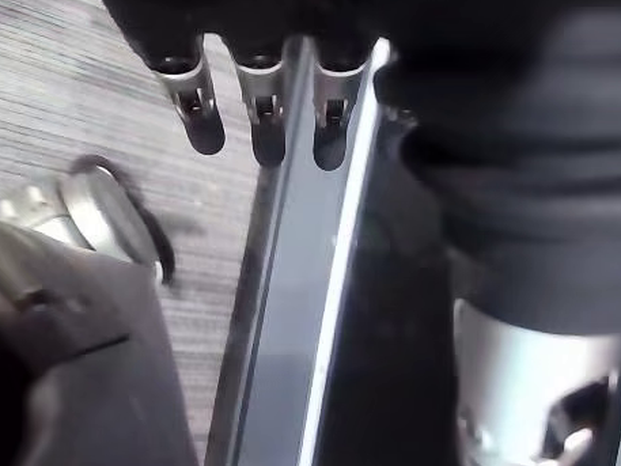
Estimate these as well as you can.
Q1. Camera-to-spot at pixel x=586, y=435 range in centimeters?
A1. About 8.4 centimeters

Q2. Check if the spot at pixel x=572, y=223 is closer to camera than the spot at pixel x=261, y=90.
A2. Yes

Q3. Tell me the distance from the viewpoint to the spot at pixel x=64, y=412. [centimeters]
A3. About 13.9 centimeters

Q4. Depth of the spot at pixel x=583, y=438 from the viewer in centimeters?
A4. About 8.5 centimeters

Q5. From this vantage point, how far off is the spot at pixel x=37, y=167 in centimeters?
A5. About 53.1 centimeters

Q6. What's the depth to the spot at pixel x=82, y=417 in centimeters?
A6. About 14.2 centimeters

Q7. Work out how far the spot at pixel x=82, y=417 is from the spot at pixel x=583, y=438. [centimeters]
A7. About 15.1 centimeters

